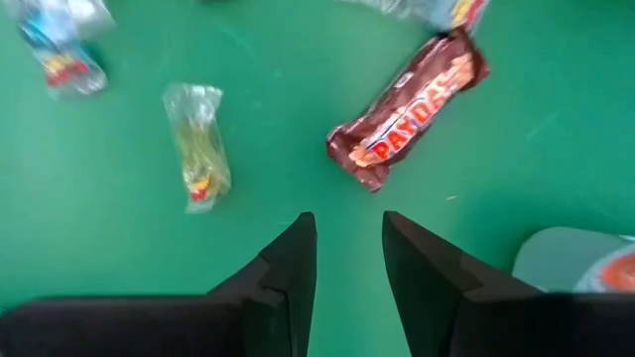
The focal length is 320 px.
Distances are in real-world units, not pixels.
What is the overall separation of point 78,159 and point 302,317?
19.3cm

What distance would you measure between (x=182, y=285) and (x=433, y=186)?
0.171 m

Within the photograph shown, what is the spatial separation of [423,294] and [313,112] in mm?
136

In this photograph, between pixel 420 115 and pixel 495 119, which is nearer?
pixel 420 115

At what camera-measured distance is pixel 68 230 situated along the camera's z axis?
0.203 meters

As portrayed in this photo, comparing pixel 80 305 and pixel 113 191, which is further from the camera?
pixel 113 191

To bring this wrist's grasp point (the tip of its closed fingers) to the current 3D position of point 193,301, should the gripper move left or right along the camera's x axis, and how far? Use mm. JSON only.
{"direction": "left", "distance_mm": 24}

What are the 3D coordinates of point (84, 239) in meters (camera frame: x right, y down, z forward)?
(-0.148, 0.040, 0.204)

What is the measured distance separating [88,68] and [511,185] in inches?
10.20

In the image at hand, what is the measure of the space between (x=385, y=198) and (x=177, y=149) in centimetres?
13.0

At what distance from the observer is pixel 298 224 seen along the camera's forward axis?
9.4cm

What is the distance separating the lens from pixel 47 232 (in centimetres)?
20.4

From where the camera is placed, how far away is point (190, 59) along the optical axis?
0.187m

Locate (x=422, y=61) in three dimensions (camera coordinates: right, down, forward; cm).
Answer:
(5.5, -6.0, 16.6)

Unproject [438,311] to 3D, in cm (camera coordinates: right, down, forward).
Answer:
(2.6, 2.8, 6.7)

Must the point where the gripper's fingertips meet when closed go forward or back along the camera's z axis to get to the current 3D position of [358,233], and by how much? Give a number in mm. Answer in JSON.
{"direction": "forward", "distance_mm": 92}

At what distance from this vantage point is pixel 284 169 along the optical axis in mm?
196

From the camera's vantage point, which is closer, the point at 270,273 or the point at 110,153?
the point at 270,273

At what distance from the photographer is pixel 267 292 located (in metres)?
0.058

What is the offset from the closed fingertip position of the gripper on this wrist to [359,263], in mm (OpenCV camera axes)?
(18, 36, 95)

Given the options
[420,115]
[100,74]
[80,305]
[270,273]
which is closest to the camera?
[80,305]

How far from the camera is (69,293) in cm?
21.0

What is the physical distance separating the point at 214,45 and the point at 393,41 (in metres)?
0.103

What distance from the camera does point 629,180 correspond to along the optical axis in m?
0.193

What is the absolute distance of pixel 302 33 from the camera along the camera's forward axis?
184 mm

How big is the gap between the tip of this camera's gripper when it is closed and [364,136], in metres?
0.074

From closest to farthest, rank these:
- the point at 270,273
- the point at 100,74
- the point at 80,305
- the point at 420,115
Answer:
the point at 80,305
the point at 270,273
the point at 420,115
the point at 100,74
